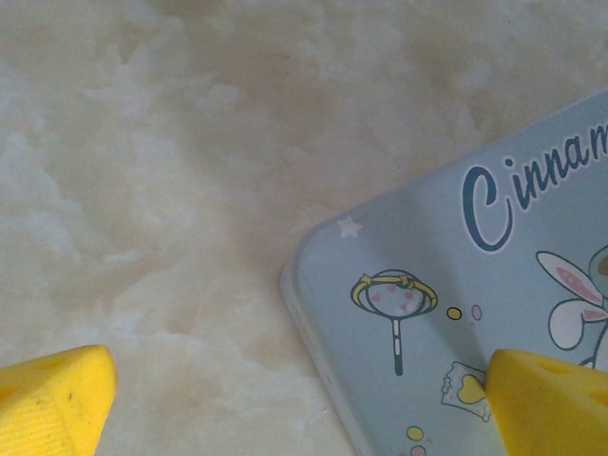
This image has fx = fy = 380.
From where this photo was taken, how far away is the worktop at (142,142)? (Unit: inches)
around 6.6 inches
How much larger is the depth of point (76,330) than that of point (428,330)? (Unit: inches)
around 2.3 inches
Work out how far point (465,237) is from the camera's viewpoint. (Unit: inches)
around 3.9 inches
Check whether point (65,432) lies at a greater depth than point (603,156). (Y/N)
N
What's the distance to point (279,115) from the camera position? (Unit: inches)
around 7.1 inches
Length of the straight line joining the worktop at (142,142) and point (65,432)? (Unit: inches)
around 4.9 inches
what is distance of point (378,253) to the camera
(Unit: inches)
around 3.8 inches
